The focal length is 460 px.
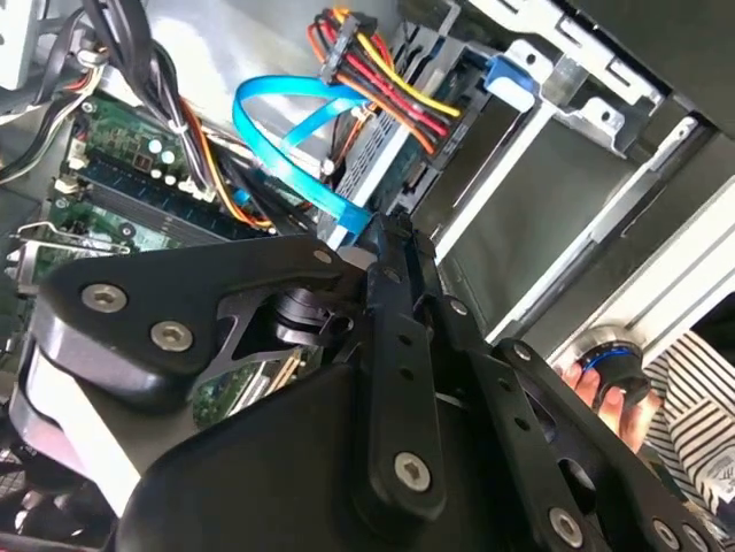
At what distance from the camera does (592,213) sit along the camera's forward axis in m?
0.195

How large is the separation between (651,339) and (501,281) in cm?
28.8

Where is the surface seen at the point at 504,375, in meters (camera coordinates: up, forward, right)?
(-0.021, 0.095, 0.029)

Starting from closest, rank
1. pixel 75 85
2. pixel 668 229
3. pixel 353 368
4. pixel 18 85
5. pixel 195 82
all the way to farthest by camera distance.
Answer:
1. pixel 353 368
2. pixel 18 85
3. pixel 668 229
4. pixel 75 85
5. pixel 195 82

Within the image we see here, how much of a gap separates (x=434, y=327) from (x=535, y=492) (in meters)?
0.054

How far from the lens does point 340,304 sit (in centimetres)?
10.9

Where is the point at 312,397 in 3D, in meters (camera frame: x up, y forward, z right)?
(-0.021, 0.076, -0.009)

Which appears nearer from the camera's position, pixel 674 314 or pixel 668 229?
pixel 668 229

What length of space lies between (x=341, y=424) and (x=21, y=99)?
0.728 feet

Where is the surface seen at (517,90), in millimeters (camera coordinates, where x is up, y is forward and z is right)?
(60, 148, 50)

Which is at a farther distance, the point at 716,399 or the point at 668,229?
the point at 716,399

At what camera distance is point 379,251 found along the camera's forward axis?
13.1 centimetres

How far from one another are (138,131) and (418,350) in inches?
10.58

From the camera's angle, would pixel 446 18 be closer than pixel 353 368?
No

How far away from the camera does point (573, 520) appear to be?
0.067 m

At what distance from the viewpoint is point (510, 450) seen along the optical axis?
7.5 cm

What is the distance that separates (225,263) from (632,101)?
0.139 metres

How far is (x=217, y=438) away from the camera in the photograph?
2.45 inches

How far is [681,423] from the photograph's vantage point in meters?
0.688

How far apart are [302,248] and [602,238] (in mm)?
123

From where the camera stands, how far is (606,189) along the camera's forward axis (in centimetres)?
18.9

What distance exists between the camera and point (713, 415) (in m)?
0.665

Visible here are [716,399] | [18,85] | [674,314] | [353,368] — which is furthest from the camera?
[716,399]
